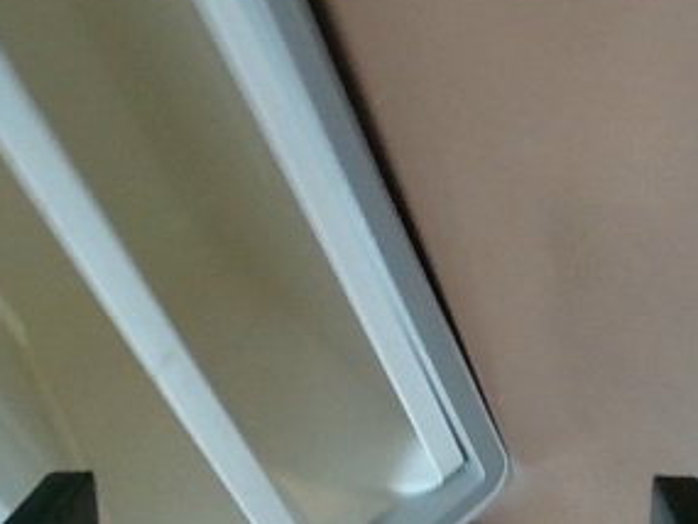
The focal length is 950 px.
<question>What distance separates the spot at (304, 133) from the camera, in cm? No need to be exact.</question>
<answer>30</answer>
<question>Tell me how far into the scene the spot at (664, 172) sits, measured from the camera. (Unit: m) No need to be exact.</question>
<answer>0.18</answer>
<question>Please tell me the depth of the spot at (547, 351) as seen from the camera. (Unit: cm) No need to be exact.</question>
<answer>28</answer>
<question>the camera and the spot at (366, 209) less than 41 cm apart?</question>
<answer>Yes.</answer>
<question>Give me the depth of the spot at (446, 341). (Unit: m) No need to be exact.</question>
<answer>0.34</answer>
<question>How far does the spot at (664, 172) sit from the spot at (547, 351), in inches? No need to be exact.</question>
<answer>4</answer>
